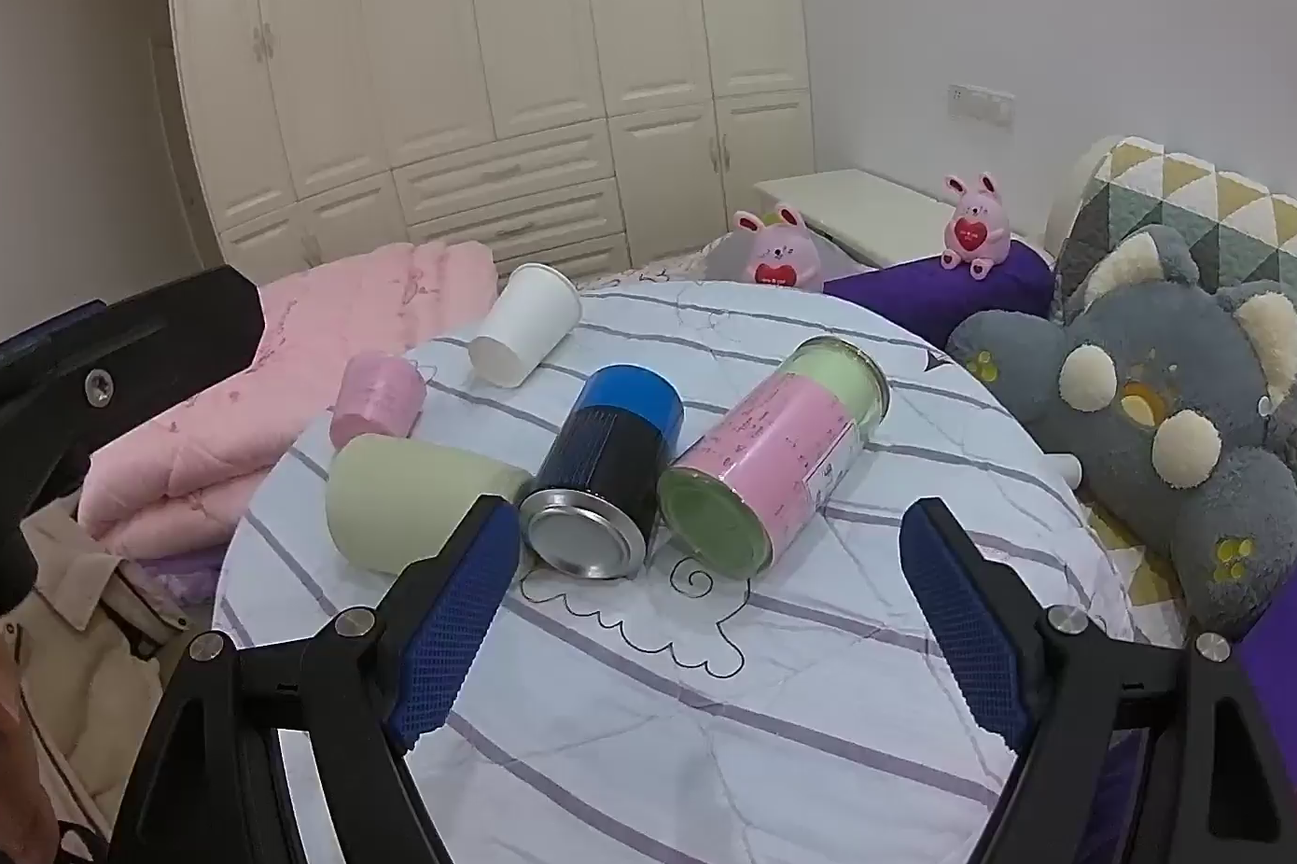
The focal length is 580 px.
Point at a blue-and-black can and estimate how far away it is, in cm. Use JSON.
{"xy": [591, 505], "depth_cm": 24.5}
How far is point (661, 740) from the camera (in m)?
0.19
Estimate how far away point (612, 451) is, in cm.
27.1
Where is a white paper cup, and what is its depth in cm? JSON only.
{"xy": [539, 307], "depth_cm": 44.2}
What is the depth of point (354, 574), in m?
0.27
